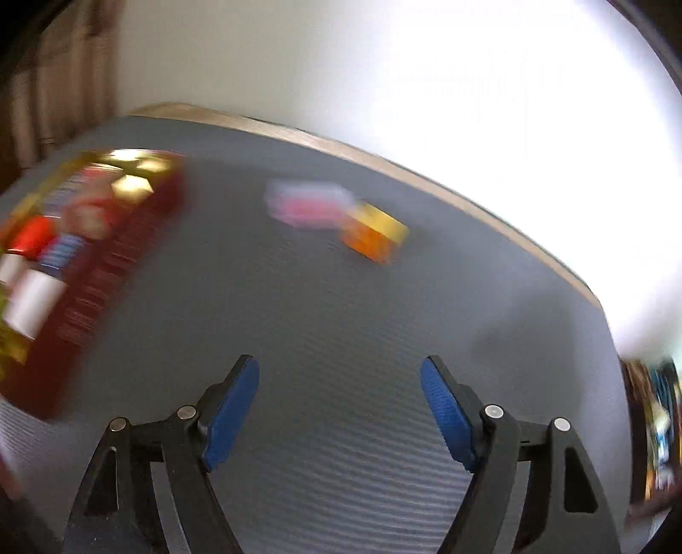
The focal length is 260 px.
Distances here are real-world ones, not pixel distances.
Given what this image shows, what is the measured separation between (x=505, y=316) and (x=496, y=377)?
0.255 feet

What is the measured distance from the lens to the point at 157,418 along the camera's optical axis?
0.11 meters

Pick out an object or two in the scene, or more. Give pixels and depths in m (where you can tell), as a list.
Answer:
- pink clear box [307, 204]
- tin [111, 255]
- yellow-orange cube [375, 237]: 0.214 m

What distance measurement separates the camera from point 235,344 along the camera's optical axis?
14.9 centimetres

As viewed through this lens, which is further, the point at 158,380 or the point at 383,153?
the point at 383,153

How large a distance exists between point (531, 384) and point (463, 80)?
0.41m

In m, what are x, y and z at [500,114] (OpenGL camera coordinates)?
(0.244, 0.268, -0.281)

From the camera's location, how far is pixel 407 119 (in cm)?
34.8

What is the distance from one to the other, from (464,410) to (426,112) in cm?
41.7

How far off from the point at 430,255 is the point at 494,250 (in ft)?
0.41

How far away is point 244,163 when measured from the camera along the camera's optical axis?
0.934 ft

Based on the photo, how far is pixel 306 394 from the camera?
142 millimetres

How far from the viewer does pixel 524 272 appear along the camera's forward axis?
298 millimetres

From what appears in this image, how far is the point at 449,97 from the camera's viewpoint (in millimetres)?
296

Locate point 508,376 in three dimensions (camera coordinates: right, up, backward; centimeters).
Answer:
(14.5, -7.6, -18.5)

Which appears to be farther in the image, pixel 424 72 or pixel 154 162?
pixel 424 72

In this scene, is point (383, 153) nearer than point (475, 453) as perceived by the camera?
No

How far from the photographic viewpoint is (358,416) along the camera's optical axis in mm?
141
